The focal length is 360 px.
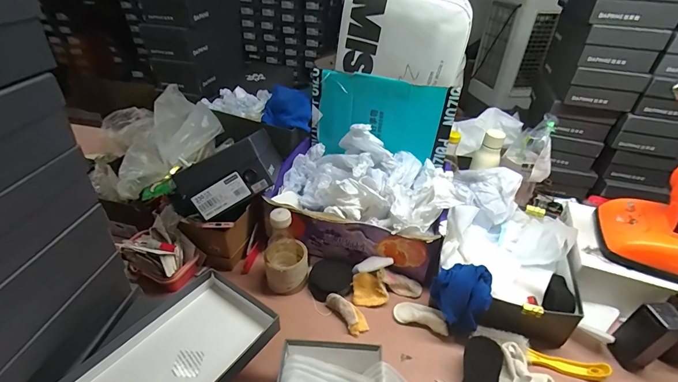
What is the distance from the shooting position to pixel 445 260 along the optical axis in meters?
0.73

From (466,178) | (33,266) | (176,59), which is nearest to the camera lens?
(33,266)

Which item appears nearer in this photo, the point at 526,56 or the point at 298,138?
the point at 298,138

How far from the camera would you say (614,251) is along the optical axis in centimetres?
69.2

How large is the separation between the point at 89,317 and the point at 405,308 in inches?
21.21

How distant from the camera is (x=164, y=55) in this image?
1095 millimetres

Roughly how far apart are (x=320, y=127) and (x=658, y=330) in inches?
31.77

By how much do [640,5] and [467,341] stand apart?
812 millimetres

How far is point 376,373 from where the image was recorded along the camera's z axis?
1.765ft

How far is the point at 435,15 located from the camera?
29.24 inches

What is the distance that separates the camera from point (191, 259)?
745mm

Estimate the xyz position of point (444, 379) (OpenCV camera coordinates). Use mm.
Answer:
(183, 325, 618)

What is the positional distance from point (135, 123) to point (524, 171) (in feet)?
3.44

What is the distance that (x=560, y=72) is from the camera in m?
0.98

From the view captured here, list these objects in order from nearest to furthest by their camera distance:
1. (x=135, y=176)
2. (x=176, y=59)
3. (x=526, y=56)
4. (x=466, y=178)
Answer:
(x=135, y=176) < (x=466, y=178) < (x=176, y=59) < (x=526, y=56)

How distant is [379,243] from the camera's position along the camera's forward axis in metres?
0.75

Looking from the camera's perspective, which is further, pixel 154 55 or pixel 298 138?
pixel 154 55

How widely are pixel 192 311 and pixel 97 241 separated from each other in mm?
188

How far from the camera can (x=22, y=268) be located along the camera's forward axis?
42.4 cm

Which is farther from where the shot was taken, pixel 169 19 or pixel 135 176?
pixel 169 19

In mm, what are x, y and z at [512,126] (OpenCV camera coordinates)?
(528, -197, 1085)

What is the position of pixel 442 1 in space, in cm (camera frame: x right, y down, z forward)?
(21.1, -38.5, 72.7)

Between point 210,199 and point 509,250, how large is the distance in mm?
638
